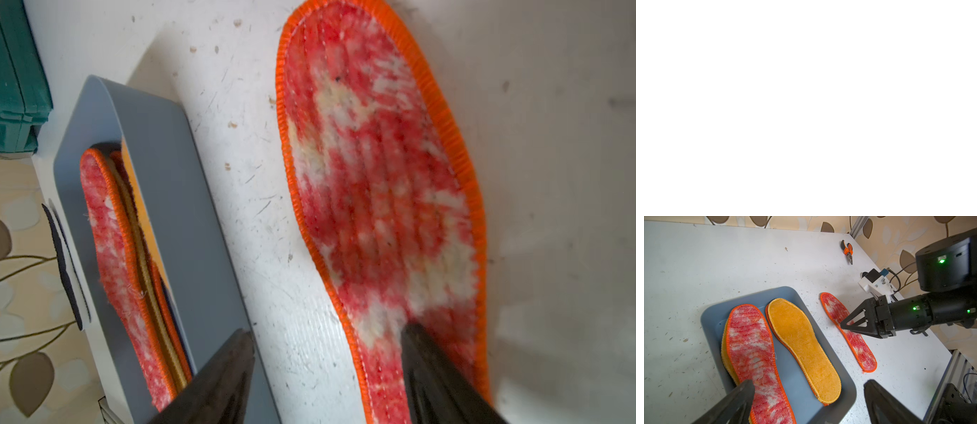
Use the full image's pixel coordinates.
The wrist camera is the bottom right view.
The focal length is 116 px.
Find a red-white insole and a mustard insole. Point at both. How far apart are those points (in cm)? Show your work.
Red-white insole: at (752, 342), depth ≈ 20.9 cm
Mustard insole: at (800, 342), depth ≈ 24.6 cm
Difference across the image ≈ 8.5 cm
Depth difference = 24.6 - 20.9 = 3.7 cm
Distance = √(difference across the image² + depth difference²) = √(8.5² + 3.7²) = 9.3 cm
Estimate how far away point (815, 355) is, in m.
0.241
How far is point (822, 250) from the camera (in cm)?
47.7
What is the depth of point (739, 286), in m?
0.284
